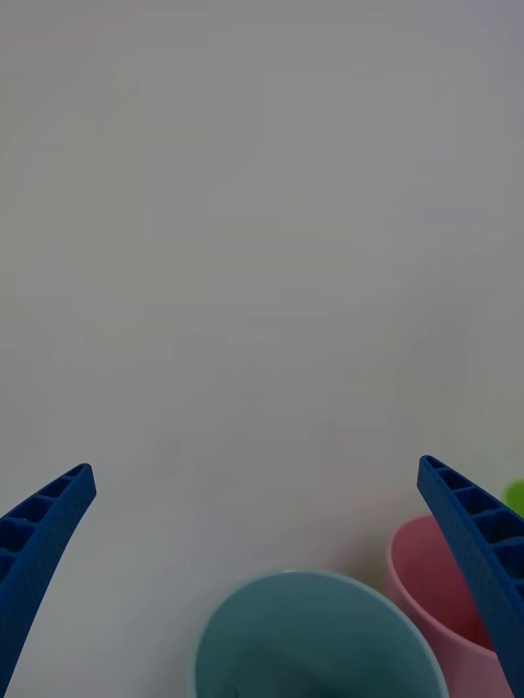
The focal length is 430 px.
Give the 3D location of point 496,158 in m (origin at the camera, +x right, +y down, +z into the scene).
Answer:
(0.260, -0.213, 0.468)

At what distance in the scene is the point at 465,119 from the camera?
45.0cm

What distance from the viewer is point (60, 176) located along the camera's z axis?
13.61 inches

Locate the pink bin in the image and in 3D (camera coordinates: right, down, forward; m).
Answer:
[431, 590], at (0.180, 0.251, 0.445)

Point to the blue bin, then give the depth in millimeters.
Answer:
(311, 639), 363 millimeters

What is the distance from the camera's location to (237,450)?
0.406 m

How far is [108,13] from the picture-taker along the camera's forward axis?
1.127ft

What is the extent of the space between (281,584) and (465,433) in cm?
30.4

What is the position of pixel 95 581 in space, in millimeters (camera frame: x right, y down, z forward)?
(-147, 205, 378)

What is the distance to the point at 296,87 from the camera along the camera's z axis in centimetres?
39.5

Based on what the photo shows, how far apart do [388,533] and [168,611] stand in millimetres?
251

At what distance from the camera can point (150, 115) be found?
362 mm

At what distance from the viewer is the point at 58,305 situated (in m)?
0.353

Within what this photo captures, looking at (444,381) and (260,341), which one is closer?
(260,341)

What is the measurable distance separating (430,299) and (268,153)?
0.229m

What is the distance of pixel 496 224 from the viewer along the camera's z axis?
1.577 ft

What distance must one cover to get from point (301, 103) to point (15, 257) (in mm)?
288
